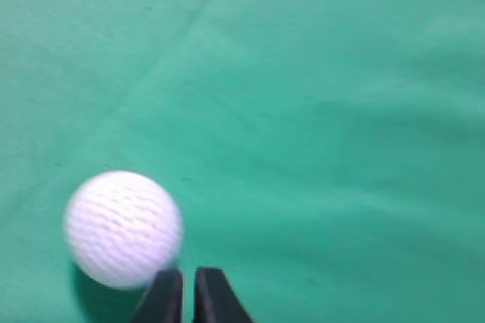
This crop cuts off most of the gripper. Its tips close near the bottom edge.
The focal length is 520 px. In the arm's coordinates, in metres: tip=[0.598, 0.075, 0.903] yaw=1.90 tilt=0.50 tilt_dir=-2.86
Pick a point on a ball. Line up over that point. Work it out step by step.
Ball: pixel (125, 228)
Spot straight below the gripper: (183, 280)
Error right in the image ~ -0.020 m
Error up in the image ~ 0.019 m
Image right, in the arm's axes = (cos(yaw), sin(yaw)) = (cos(1.90), sin(1.90)) = (-0.323, 0.946)
Image up, in the arm's axes = (-sin(yaw), cos(yaw)) = (-0.946, -0.323)
Move = error right * image right + error up * image up = -0.020 * (-0.323, 0.946) + 0.019 * (-0.946, -0.323) = (-0.012, -0.025) m
Target = tip + move = (0.598, 0.075) + (-0.012, -0.025) = (0.586, 0.050) m
Length of the move = sqrt((-0.012)**2 + (-0.025)**2) = 0.028 m
Lined up before the move (within 0.02 m)? 0.028 >= 0.02, so no
